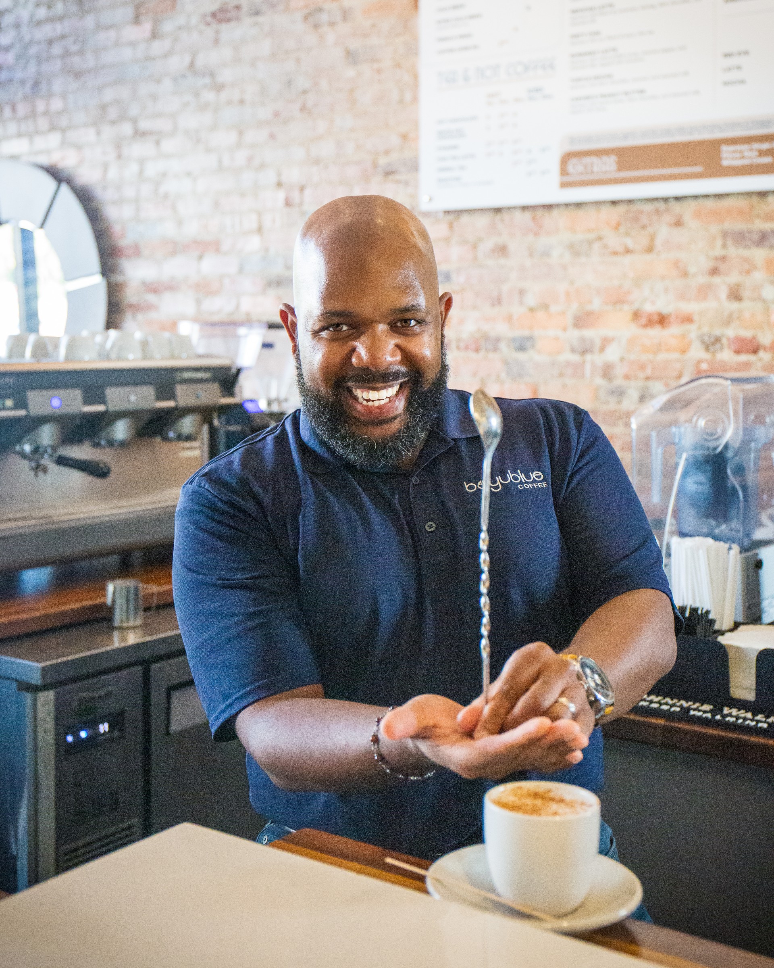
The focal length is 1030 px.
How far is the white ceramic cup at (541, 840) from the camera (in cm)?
75.0
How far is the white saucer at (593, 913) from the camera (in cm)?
78.2
